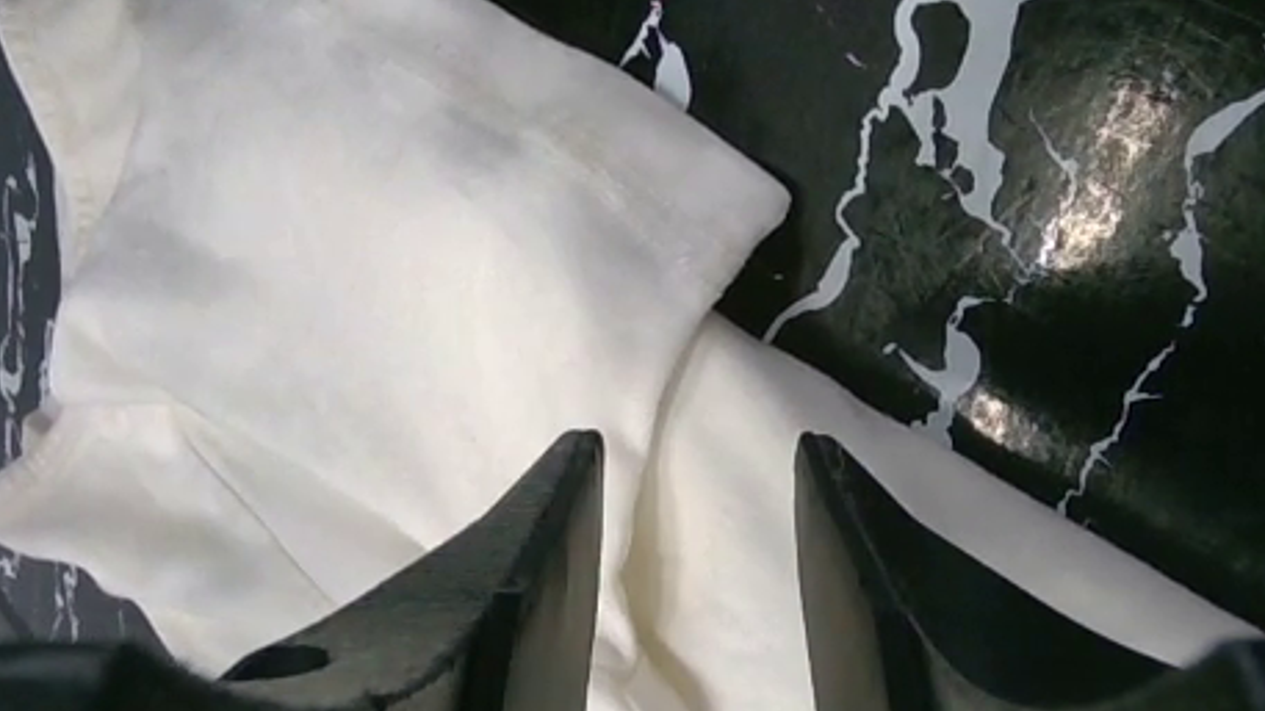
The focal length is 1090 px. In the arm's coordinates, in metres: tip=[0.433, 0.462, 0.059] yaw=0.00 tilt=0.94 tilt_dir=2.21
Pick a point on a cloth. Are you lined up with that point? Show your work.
Cloth: at (386, 239)
Spot straight below the gripper: (823, 409)
Gap right in the picture: about -0.098 m
Gap up in the picture: about 0.023 m
Picture right, in the arm's axes = (cos(yaw), sin(yaw)) = (cos(0.00), sin(0.00)) = (1.000, 0.000)
Picture up, in the arm's axes = (-sin(yaw), cos(yaw)) = (0.000, 1.000)
Move = gap right * picture right + gap up * picture up = -0.098 * (1.000, 0.000) + 0.023 * (0.000, 1.000) = (-0.098, 0.023) m
New position = tip + move = (0.433, 0.462) + (-0.098, 0.023) = (0.335, 0.485) m
Distance to move = sqrt((-0.098)^2 + 0.023^2) = 0.101 m
Lined up (within 0.02 m)? 0.101 >= 0.02, so no
